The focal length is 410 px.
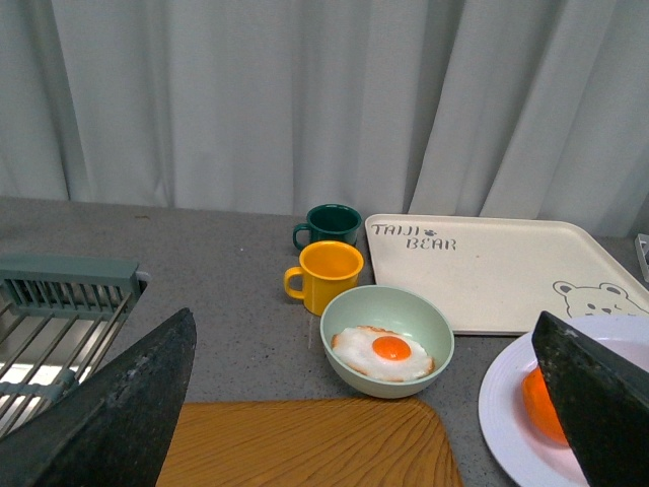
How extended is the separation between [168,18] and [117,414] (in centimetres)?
60.4

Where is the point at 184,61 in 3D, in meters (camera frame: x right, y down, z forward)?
(-0.197, -0.264, 0.566)

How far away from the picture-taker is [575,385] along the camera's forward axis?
3.24 inches

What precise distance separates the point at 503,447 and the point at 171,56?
613mm

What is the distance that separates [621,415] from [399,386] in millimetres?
308

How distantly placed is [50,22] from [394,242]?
23.10 inches

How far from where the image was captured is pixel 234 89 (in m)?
0.585

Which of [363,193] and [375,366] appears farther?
[363,193]

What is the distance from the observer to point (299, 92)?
23.43 inches

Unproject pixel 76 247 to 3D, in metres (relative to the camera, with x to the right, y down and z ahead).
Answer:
(-0.371, -0.003, 0.603)

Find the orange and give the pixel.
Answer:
(544,405)

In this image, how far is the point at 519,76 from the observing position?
1.895 ft

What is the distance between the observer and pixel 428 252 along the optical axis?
62.7cm

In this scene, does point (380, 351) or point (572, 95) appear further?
point (572, 95)

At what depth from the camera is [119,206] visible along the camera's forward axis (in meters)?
0.708

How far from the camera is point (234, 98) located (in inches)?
23.34

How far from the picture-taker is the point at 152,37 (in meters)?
0.561

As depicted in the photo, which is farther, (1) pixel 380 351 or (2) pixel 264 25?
(2) pixel 264 25
